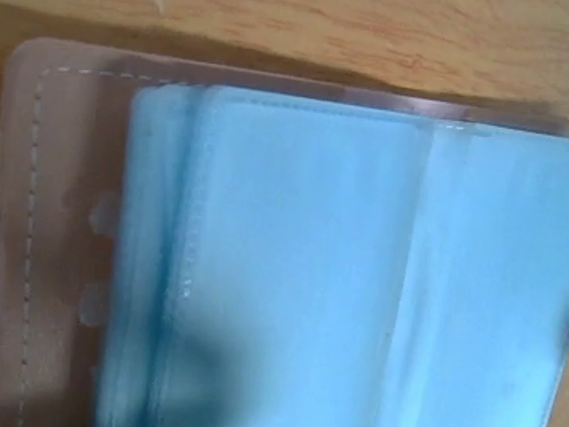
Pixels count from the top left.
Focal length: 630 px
Q1. Need to know the nearer one: pixel column 29, row 408 or pixel column 477, row 174.
A1. pixel column 29, row 408

Q2. depth from camera for pixel column 102, row 101
I need it in centimeters.
A2. ~8.6 centimeters

Q3. Depth estimate for pixel column 195, row 70, please. I need it in centimeters.
A3. ~9.6 centimeters

Q4. Give me the range from the camera to pixel column 313, row 260. I need it in centimeters.
A4. ~10.7 centimeters

